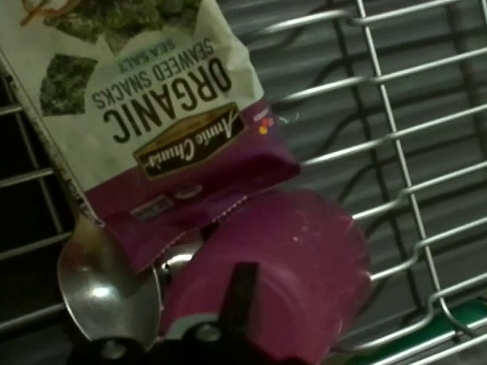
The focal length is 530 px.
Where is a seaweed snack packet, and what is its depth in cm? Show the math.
Pixel: (121, 54)
Edge pixels: (32, 121), (221, 14)
Apparent size = sqrt((221 - 32)^2 + (121 - 14)^2) = 217 px
Actual size ≈ 8.3 cm
Distance from the camera = focal length * actual size / apparent size = 530 * 8.3 / 217 = 20.3 cm
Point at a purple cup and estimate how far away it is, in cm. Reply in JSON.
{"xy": [292, 232], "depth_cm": 19.8}
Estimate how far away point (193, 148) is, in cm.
21.2
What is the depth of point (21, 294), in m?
0.25
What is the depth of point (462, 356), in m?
0.26
